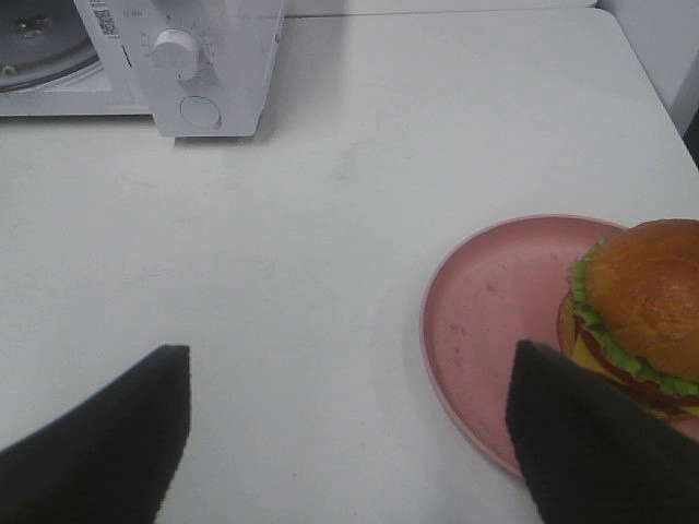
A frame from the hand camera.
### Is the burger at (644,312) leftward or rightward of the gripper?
right

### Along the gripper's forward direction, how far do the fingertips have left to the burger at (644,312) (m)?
approx. 0.132 m

